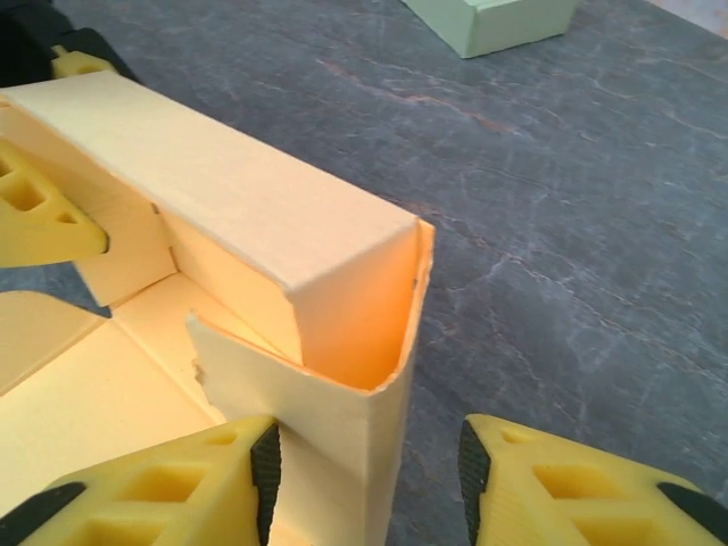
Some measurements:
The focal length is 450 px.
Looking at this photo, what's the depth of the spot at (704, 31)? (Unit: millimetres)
391 mm
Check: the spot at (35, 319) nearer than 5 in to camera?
no
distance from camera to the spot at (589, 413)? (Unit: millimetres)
203 mm
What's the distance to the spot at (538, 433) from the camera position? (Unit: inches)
3.2 in
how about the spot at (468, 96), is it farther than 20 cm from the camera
yes
